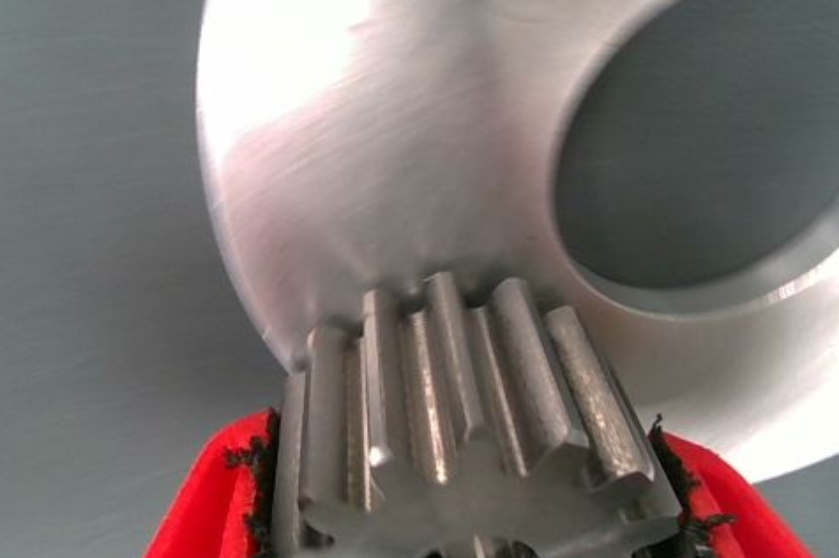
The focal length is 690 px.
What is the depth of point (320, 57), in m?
0.081
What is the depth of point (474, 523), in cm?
7.4
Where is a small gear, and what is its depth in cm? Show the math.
Position in the image: (474, 491)
Edge pixels: (280, 465), (674, 495)
Size in pixels = sqrt((674 - 280)^2 + (495 - 465)^2) = 395 px
Actual size ≈ 4.5 cm
Depth = focal length * actual size / size in pixels = 690 * 4.5 / 395 = 7.9 cm
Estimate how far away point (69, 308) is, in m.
0.106
